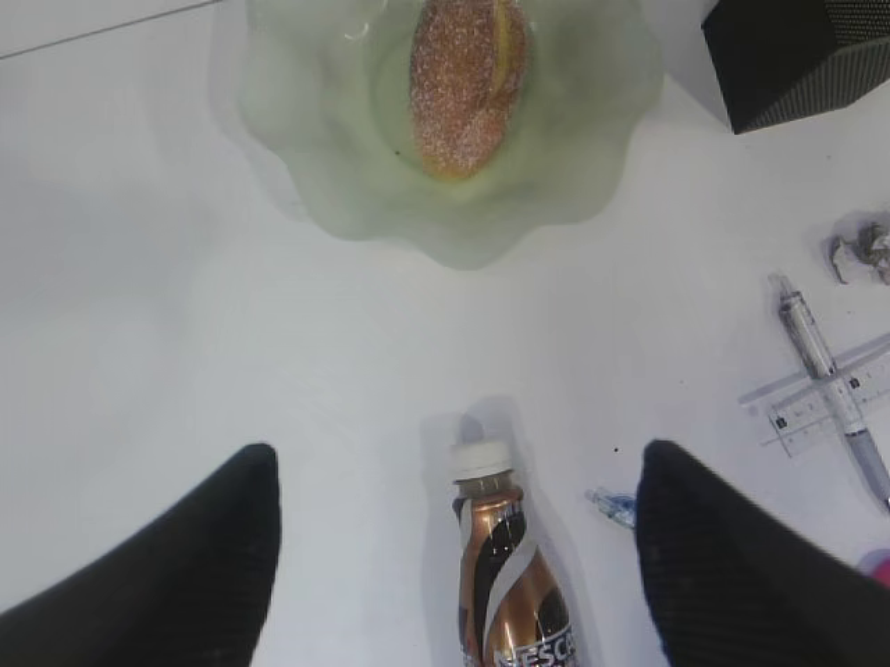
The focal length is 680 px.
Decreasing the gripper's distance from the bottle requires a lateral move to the right.
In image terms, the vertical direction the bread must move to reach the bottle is down.
